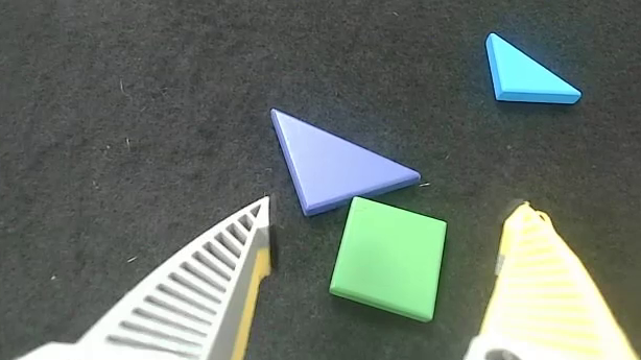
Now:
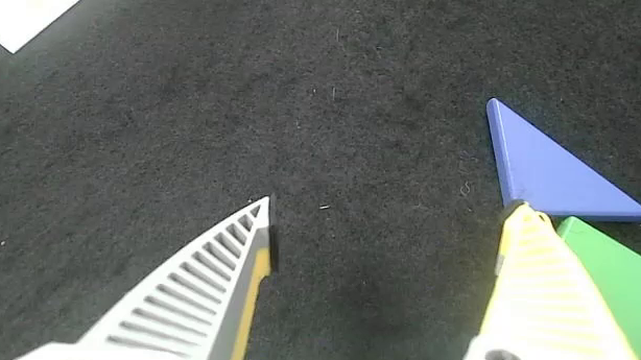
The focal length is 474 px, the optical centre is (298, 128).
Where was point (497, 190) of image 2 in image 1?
[293, 192]
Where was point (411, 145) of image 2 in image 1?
[210, 173]
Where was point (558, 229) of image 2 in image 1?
[348, 211]
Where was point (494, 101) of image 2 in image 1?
[273, 112]
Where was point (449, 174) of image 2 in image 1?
[249, 190]
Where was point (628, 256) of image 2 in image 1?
[405, 217]
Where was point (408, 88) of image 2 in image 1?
[199, 119]
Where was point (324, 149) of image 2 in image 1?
[125, 202]
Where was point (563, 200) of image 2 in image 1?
[346, 184]
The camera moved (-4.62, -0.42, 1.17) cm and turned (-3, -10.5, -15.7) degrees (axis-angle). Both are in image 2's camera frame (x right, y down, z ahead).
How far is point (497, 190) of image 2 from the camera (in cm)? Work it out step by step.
Match in image 1: (293, 192)
Lens distortion: small
Without the rotation = (293, 192) rotated by (3, 10.5, 15.7) degrees = (365, 176)
Parallax in x = 365 - 497 = -132 px
Pixels from centre = 365 - 298 = 67 px
Depth = (focal length · move right - pixels from centre · move ahead) / parallax = (474 · (-4.62) - 67 · 1.17) / (-132) = (-2189.88 - 78.39) / (-132) = -2268.27 / (-132) = 17.2 cm
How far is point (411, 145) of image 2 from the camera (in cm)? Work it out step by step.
Match in image 1: (210, 173)
Lens distortion: small
Without the rotation = (210, 173) rotated by (3, 10.5, 15.7) degrees = (292, 134)
Parallax in x = 292 - 411 = -119 px
Pixels from centre = 292 - 298 = -6 px
Depth = (focal length · move right - pixels from centre · move ahead) / parallax = (474 · (-4.62) - (-6) · 1.17) / (-119) = (-2189.88 - (-7.02)) / (-119) = -2182.86 / (-119) = 18.3 cm
